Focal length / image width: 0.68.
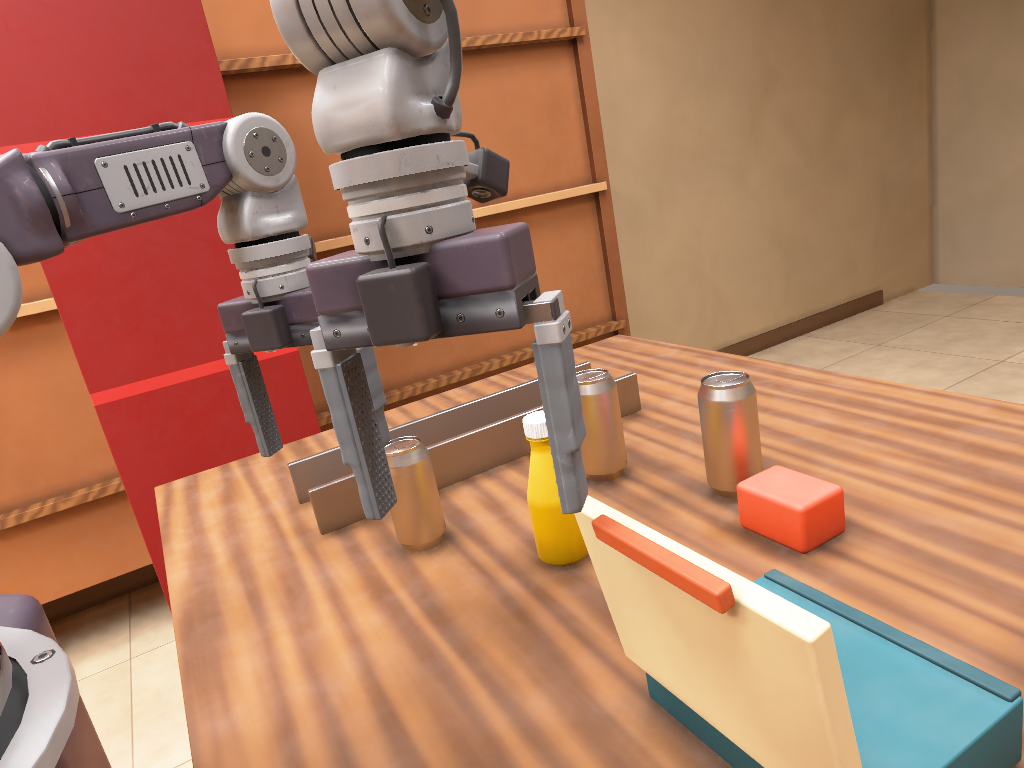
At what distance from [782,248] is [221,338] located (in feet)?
11.21

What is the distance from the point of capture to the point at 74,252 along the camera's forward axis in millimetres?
1135

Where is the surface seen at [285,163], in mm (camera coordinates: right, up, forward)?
(-192, 187, 596)

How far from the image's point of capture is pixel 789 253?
12.986 ft

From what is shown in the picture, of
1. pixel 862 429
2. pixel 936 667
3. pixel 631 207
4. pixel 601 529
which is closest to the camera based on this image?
pixel 601 529

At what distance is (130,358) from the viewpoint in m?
1.20

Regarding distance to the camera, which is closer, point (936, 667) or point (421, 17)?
point (421, 17)

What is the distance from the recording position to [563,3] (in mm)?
2545

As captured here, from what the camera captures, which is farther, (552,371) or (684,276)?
(684,276)

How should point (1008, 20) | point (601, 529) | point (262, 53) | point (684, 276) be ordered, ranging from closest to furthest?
point (601, 529), point (262, 53), point (684, 276), point (1008, 20)

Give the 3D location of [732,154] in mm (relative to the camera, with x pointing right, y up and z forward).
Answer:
(1141, 1188, 3636)

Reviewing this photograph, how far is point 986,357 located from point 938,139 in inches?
72.93

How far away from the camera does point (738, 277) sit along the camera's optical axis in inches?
149.63

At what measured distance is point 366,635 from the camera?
2.109 feet

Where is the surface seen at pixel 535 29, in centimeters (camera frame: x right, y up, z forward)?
(8.4, 126.7, 251.0)

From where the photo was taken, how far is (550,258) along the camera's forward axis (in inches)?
106.16

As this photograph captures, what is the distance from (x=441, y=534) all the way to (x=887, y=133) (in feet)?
14.58

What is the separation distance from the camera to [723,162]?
3.62m

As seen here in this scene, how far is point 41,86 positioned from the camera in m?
1.08

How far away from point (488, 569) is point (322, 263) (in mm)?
438

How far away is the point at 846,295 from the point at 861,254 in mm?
266

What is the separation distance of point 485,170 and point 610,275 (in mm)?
2454

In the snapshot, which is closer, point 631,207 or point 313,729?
point 313,729
